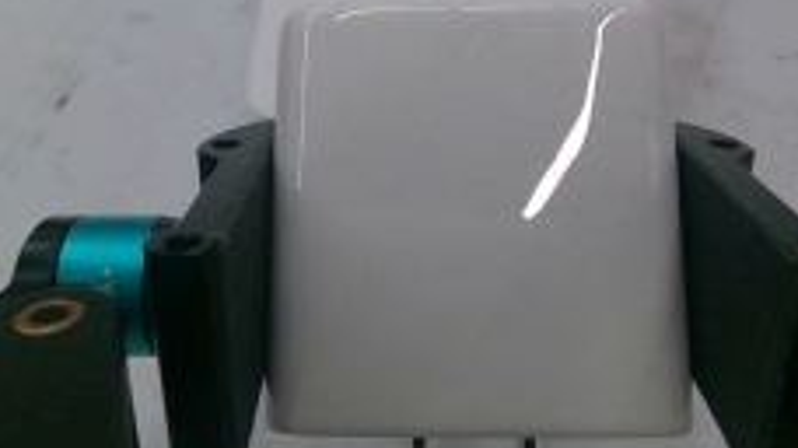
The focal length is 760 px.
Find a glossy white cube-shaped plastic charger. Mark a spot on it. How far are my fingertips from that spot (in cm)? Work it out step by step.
Where the fingertips would meet: pixel (464, 221), depth ≈ 11.4 cm
Glossy white cube-shaped plastic charger: pixel (477, 320), depth ≈ 7.6 cm
Ahead = object depth - fingertip depth = 7.6 - 11.4 = -3.8 cm
Right of the fingertips ≈ -0.2 cm
Down from the fingertips ≈ 0.7 cm
Distance = √(ahead² + right² + down²) = √((-3.8)² + (-0.2)² + 0.7²) = 3.9 cm
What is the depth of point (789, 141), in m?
0.176
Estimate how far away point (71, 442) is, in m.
0.054
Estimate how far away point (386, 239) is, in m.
0.077
